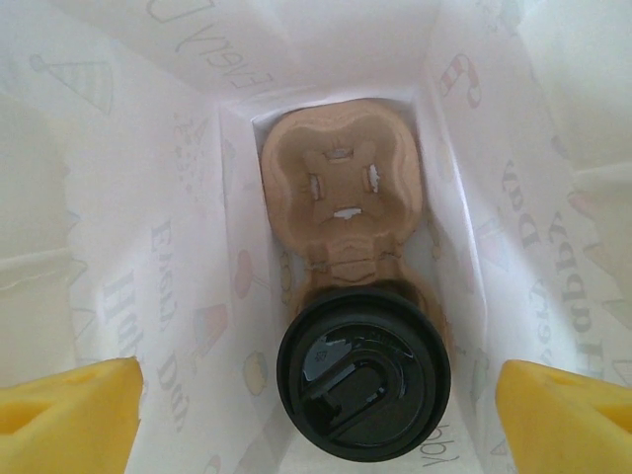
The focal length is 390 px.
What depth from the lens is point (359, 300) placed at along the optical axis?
18.1 cm

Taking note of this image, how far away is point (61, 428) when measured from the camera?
0.215 feet

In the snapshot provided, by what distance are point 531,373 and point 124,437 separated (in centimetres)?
9.1

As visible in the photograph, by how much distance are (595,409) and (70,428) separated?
3.68 inches

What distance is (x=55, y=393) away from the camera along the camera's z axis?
0.073 metres

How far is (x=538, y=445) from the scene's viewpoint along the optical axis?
0.078 metres

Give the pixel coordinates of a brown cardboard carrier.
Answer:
(340, 188)

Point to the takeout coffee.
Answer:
(363, 373)

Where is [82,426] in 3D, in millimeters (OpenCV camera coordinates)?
(-44, 36, 71)

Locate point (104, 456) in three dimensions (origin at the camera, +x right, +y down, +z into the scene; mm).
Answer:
(-44, 45, 78)

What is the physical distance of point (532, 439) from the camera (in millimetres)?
80

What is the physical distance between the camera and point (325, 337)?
0.586 feet

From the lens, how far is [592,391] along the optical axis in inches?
2.89

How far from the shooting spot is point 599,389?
0.243ft
